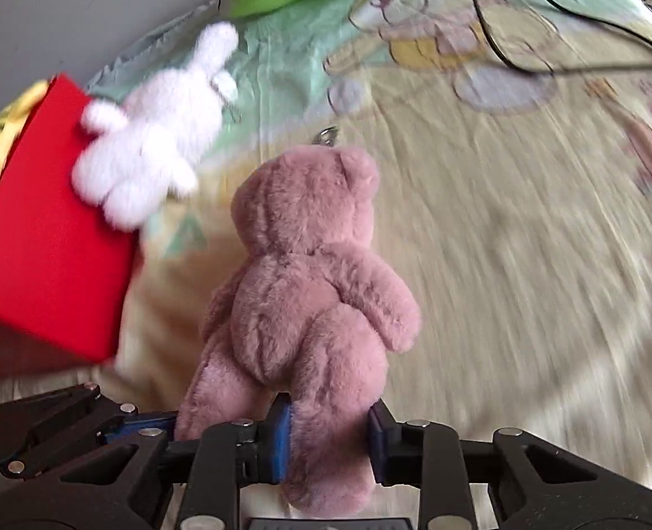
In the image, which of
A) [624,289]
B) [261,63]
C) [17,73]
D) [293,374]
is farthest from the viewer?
[17,73]

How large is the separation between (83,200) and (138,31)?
48.7cm

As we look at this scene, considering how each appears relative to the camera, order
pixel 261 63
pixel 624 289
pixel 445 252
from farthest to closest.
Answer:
pixel 261 63, pixel 445 252, pixel 624 289

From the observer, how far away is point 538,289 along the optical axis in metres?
0.17

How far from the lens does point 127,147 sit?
25.9 cm

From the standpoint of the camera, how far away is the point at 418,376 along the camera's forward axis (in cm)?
17.4

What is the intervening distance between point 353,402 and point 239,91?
311mm

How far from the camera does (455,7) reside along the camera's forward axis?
0.922 feet

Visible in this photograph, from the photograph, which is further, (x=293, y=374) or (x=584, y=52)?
(x=584, y=52)

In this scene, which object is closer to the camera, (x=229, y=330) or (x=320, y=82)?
(x=229, y=330)

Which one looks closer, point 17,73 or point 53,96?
point 53,96

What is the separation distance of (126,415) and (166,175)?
0.17 meters

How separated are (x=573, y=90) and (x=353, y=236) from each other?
0.17 m

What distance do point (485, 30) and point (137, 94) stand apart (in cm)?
25.3

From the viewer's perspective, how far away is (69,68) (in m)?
0.62

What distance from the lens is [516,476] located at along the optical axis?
2.59 inches

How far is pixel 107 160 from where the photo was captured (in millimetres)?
254

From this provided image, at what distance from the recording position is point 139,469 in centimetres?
6.8

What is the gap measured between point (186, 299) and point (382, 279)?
15.9cm

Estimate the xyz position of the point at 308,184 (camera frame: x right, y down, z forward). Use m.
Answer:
(-0.006, -0.029, 0.148)

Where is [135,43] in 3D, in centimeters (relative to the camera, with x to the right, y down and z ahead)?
(-30.2, -36.3, 56.1)

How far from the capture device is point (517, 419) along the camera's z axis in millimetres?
147

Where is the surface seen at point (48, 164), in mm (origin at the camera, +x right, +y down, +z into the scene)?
(-189, -73, 238)
